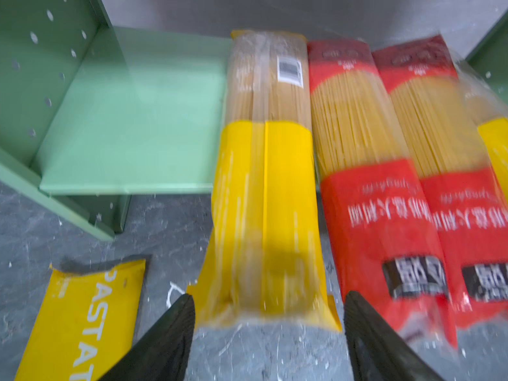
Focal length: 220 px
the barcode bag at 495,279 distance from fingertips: 143 mm
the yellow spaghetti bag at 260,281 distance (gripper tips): 19 mm
